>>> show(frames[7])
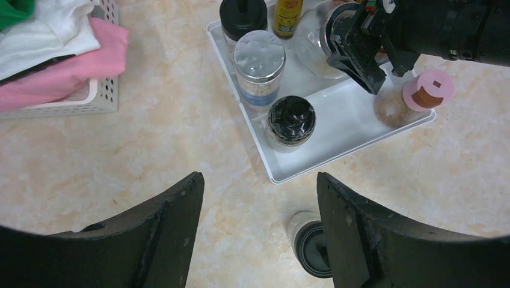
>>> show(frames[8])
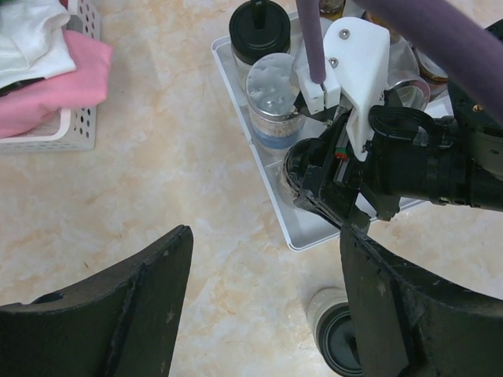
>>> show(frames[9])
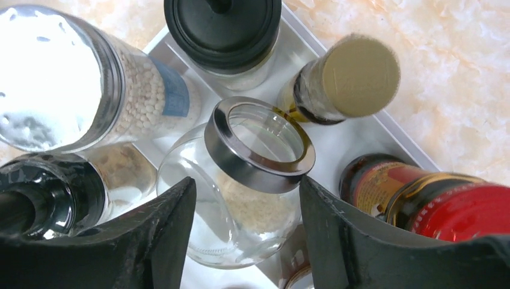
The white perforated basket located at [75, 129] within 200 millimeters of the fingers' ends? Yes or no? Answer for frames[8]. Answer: No
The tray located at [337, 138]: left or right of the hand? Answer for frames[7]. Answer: Right
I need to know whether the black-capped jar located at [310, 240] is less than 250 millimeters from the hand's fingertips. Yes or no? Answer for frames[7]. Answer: Yes
